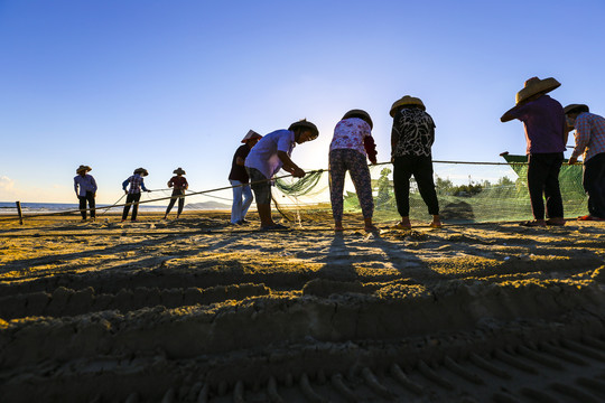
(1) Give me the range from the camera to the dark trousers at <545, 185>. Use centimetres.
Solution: roughly 439.4 cm
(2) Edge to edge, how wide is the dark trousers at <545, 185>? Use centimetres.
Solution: roughly 34.8 cm
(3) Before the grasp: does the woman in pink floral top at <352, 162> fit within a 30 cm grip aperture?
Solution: no
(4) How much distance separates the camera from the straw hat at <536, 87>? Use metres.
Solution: roughly 4.178 m
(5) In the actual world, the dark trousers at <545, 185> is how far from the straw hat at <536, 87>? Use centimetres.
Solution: roughly 114.7 cm
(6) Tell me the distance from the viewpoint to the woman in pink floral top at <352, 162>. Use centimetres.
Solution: roughly 414.2 cm
